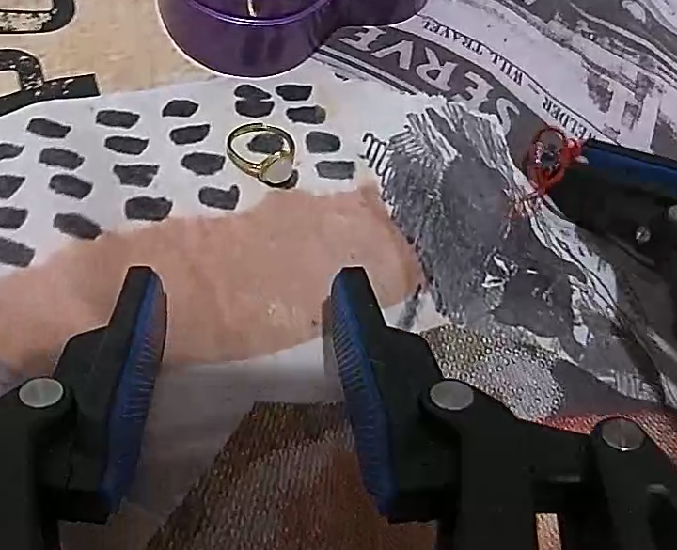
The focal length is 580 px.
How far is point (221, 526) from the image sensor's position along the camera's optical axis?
9.9cm

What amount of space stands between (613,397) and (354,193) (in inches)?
3.69

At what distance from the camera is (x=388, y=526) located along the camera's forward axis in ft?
0.38

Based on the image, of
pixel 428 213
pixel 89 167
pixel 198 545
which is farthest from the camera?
pixel 428 213

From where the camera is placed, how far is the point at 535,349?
0.15m

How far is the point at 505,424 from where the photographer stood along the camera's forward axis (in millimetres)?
81

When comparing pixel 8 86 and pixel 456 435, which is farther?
pixel 8 86

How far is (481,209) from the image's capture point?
0.16 metres

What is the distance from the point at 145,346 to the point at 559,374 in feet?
0.35

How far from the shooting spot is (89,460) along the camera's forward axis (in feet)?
0.24

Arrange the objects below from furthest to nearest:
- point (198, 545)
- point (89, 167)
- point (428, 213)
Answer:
point (428, 213) → point (89, 167) → point (198, 545)

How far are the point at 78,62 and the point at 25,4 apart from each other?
30mm

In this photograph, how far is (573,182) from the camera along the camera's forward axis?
0.537 feet

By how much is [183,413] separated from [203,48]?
10.8 cm

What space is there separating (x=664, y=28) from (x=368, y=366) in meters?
0.23

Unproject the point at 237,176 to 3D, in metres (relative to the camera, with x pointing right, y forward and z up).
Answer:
(-0.027, 0.151, 0.026)

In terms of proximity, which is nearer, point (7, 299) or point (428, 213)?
point (7, 299)

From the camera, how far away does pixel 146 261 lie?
0.13 metres

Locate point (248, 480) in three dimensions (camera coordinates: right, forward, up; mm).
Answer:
(-16, 108, -41)

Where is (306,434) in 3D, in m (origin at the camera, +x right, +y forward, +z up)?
(-0.006, 0.121, -0.035)

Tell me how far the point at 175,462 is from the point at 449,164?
11.2 centimetres

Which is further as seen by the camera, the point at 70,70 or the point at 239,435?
the point at 70,70

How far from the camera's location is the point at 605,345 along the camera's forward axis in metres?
0.15
